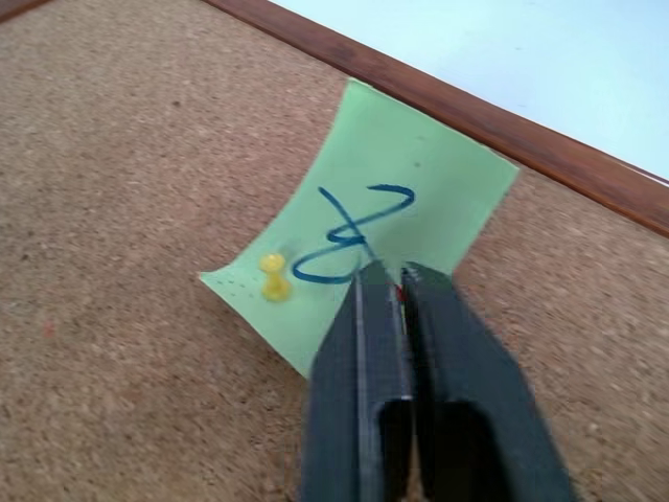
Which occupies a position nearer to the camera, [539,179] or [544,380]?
[544,380]

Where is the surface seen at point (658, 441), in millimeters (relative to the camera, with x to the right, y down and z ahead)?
(79, 46, 96)

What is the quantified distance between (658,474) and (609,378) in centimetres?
2.2

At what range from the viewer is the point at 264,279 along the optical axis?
119 millimetres

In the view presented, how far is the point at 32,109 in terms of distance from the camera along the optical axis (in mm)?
165

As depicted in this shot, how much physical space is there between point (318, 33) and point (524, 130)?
3.98 inches

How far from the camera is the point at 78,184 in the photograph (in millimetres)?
143

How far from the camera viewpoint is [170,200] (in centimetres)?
13.9

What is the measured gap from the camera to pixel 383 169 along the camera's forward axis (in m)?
0.137

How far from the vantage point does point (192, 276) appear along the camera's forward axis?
0.123 meters

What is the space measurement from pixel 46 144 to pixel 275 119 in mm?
87

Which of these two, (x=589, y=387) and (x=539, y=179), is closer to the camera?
(x=589, y=387)

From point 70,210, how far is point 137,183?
2.3 centimetres

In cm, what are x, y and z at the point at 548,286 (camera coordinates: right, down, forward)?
(6.4, 1.1, 11.9)

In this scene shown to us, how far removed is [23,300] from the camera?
0.119 meters

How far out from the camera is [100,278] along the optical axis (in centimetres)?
12.2

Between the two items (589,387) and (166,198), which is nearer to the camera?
(589,387)

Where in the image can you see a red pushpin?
[399, 293]
